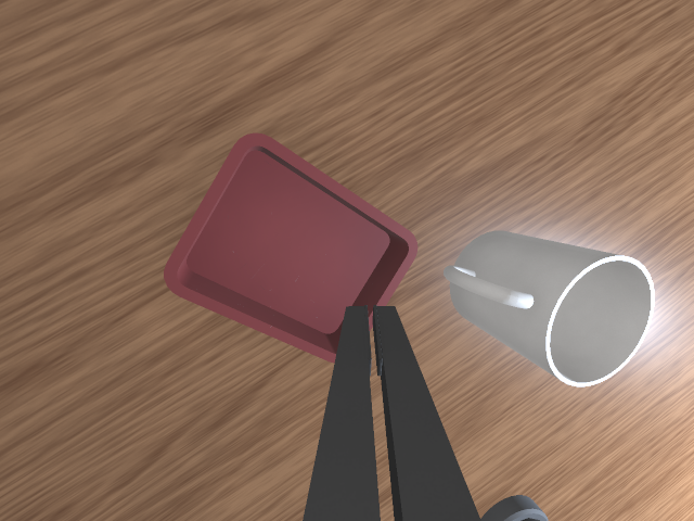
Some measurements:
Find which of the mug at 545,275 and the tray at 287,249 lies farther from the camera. the tray
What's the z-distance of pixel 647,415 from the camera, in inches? around 16.4 in
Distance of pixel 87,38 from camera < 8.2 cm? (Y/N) N
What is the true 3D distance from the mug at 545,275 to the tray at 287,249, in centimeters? around 16.9 cm
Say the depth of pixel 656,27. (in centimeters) around 28.6 cm
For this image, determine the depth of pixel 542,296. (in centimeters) around 20.1 cm
